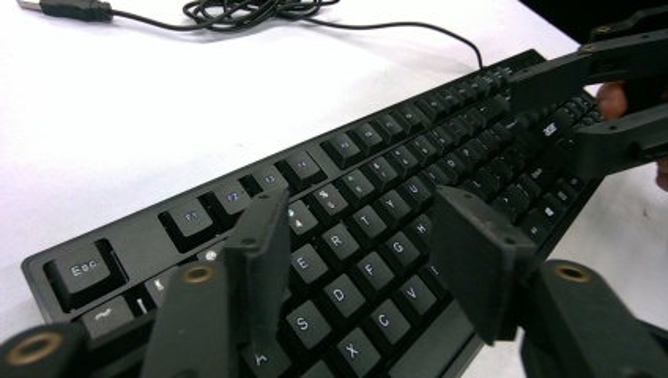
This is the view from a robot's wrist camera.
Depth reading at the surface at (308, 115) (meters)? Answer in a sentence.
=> The z-distance from the camera to the surface at (308, 115) is 0.216 metres.
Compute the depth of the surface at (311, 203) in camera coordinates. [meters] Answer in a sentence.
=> In this image, the depth of the surface at (311, 203) is roughly 0.158 metres.
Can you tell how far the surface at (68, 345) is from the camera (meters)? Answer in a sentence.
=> The surface at (68, 345) sits 0.054 metres from the camera.
